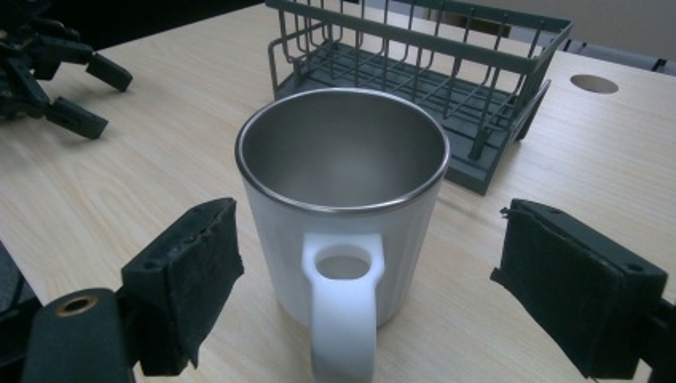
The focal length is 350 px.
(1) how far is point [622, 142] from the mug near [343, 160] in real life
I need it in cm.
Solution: 29.0 cm
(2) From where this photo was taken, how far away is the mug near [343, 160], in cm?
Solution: 19.5 cm
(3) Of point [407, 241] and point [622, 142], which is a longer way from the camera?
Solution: Point [622, 142]
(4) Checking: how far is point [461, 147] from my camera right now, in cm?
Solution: 27.8 cm
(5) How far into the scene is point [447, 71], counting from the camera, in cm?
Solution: 42.8 cm
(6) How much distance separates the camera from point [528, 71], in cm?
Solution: 20.1 cm
